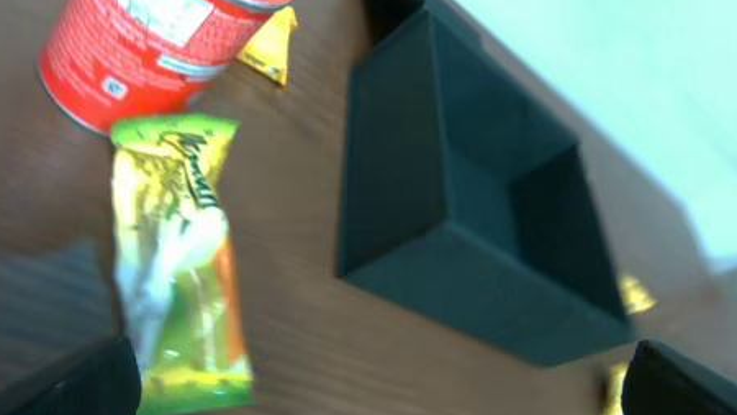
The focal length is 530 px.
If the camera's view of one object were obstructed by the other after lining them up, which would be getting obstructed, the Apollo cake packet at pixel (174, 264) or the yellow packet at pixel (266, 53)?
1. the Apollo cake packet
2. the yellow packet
2
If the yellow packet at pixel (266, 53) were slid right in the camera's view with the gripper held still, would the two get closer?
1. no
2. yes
2
